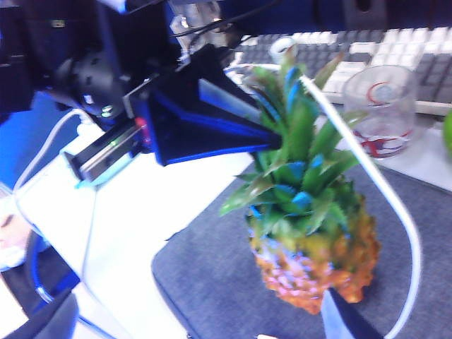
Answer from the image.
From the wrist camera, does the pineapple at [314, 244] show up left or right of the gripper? right
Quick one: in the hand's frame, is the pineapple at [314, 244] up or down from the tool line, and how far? down: 82mm
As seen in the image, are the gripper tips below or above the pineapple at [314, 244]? below
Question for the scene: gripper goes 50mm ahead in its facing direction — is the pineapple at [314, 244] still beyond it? yes
